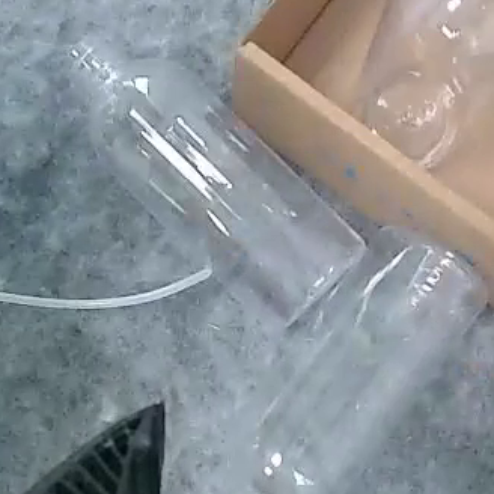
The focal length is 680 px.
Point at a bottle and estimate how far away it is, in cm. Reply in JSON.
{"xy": [190, 160], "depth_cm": 24.4}
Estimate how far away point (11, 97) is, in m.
0.262
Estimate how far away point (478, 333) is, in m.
0.237
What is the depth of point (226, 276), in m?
0.242
